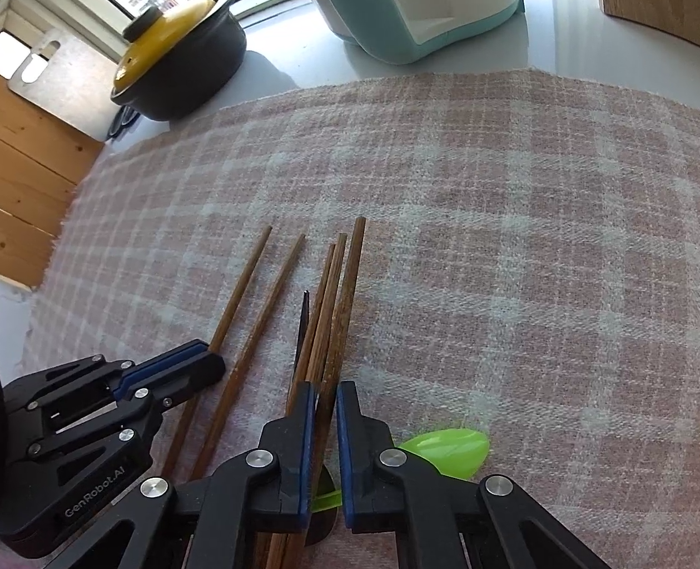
Prompt: Find which of the point at (341, 242) and the point at (188, 117) lies farther from the camera. Tell me briefly.
Response: That would be the point at (188, 117).

Prompt: Need depth of the point at (566, 359) from the camera. Tell me briefly.
Response: Approximately 11.1cm.

Prompt: Compute the depth of the point at (238, 444) in camera coordinates. Tell me briefly.
Response: It's about 15.3cm away.

Prompt: distance from camera to the point at (68, 327)? Tell me briefly.
Response: 27.4cm.

Prompt: hey which is further back, the point at (271, 77) or the point at (224, 444)
Tell me briefly.
Response: The point at (271, 77) is more distant.

Prompt: Give me the direct distance from the point at (271, 77) to the point at (68, 327). Tell me briefly.
Response: 32.9cm

